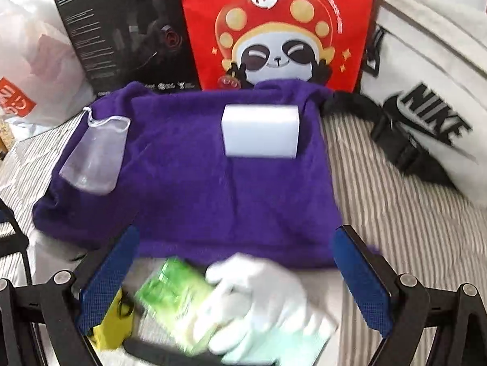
Operator: Is it wrong to say that the green packet at (178, 299) sits right of the white glove at (259, 299) from the camera's point of view?
Robot: yes
Operator: Reading the image line by line, starting at the top like a page of text, which of the white glove at (259, 299) or the white sponge block at (261, 131) comes later?
Robot: the white glove
Operator: To find the black headset box at (125, 23) in a copy of this photo rotated 180 degrees, should you look on the right or left?
Robot: right
Operator: To drag the black headset box at (125, 23) toward the middle of the image, which side of it do you hold, right or left?
Robot: right
Operator: Listing the green packet at (178, 299) and the white glove at (259, 299) by position from left to right, someone accidentally reversed the order. Which ended up last, the white glove at (259, 299) or the green packet at (178, 299)?
Robot: the green packet
